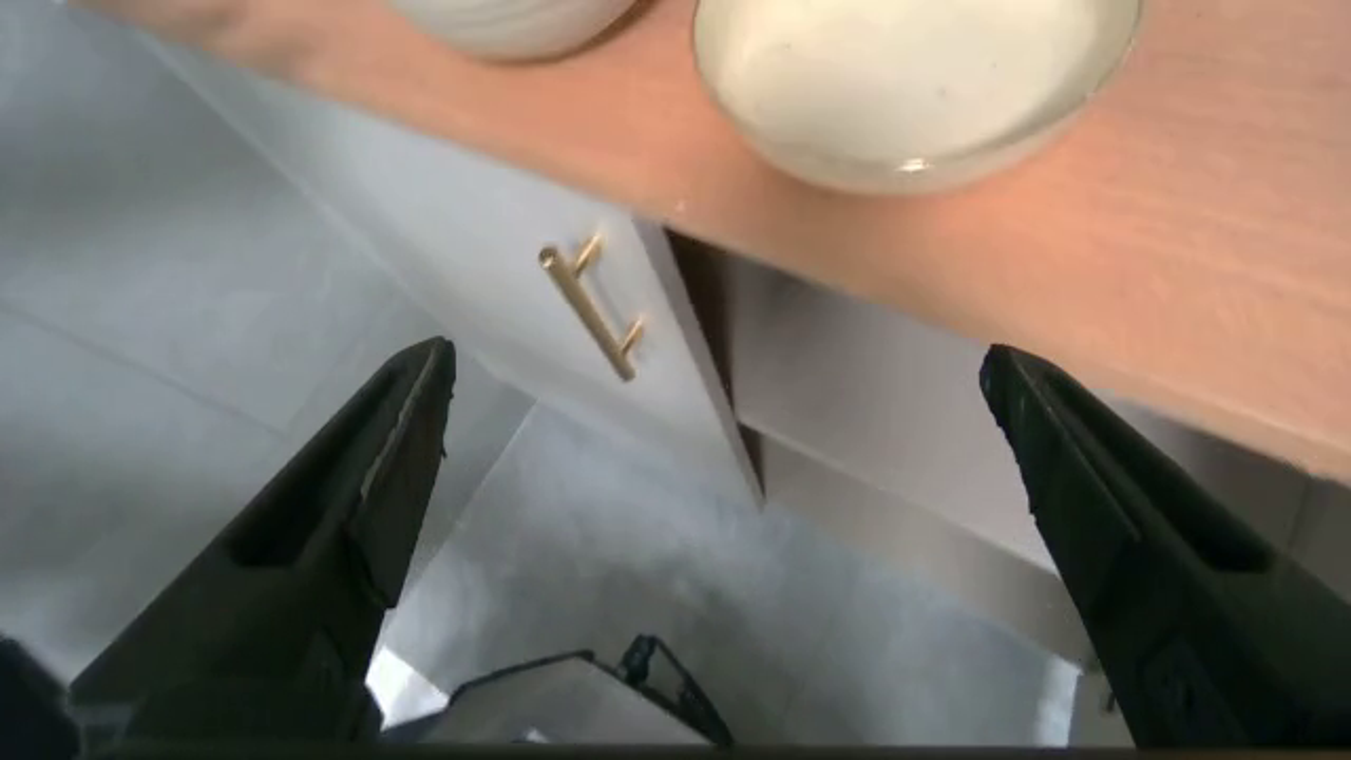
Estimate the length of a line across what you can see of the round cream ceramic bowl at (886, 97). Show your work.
True span ≈ 12.3 cm
Opposite edges: (714, 97), (1090, 97)
Apparent span = 1090 − 714 = 376 px
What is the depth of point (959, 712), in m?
0.81
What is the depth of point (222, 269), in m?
0.56
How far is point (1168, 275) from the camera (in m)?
0.21
